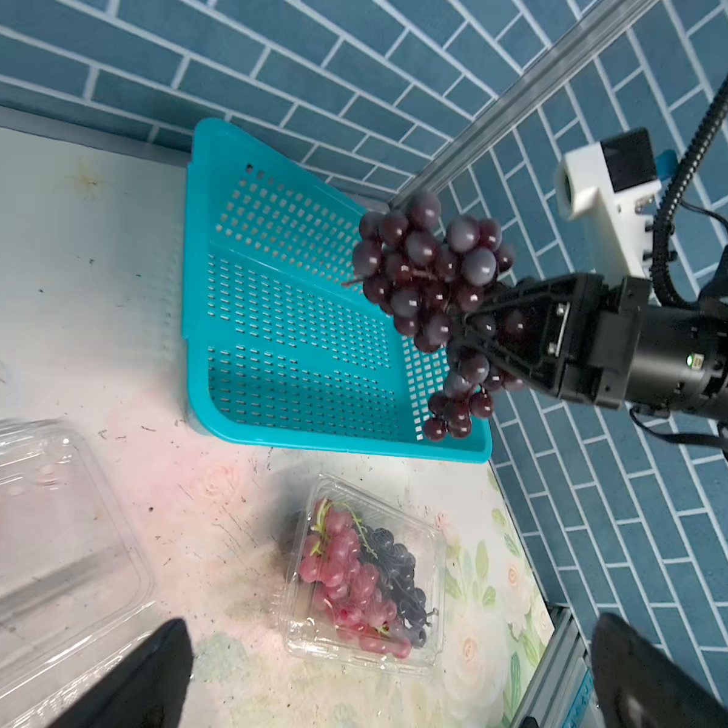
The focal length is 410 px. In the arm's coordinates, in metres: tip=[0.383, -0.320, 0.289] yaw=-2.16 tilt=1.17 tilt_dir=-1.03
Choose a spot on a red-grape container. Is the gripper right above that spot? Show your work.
Red-grape container: at (365, 572)
Where the gripper would land: (95, 630)
Gap right in the picture ≈ 0.172 m
Gap up in the picture ≈ 0.040 m
Picture right, in the arm's axes = (cos(yaw), sin(yaw)) = (cos(-2.16), sin(-2.16)) = (-0.556, -0.831)
Picture up, in the arm's axes = (-sin(yaw), cos(yaw)) = (0.831, -0.556)
Move = gap right × picture right + gap up × picture up = 0.172 × (-0.556, -0.831) + 0.040 × (0.831, -0.556) = (-0.062, -0.165) m
New position = tip + move = (0.383, -0.320) + (-0.062, -0.165) = (0.321, -0.485) m
Distance to move = √((-0.062)² + (-0.165)²) = 0.176 m
Lined up (within 0.02 m)? 0.176 ≥ 0.02, so no
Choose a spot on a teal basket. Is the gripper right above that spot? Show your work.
Teal basket: at (304, 372)
Where the gripper would land: (95, 630)
Gap right in the picture ≈ 0.127 m
Gap up in the picture ≈ 0.231 m
Picture right, in the arm's axes = (cos(yaw), sin(yaw)) = (cos(-2.16), sin(-2.16)) = (-0.556, -0.831)
Picture up, in the arm's axes = (-sin(yaw), cos(yaw)) = (0.831, -0.556)
Move = gap right × picture right + gap up × picture up = 0.127 × (-0.556, -0.831) + 0.231 × (0.831, -0.556) = (0.121, -0.234) m
New position = tip + move = (0.383, -0.320) + (0.121, -0.234) = (0.504, -0.554) m
Distance to move = √(0.121² + (-0.234)²) = 0.263 m
Lined up (within 0.02 m)? 0.263 ≥ 0.02, so no
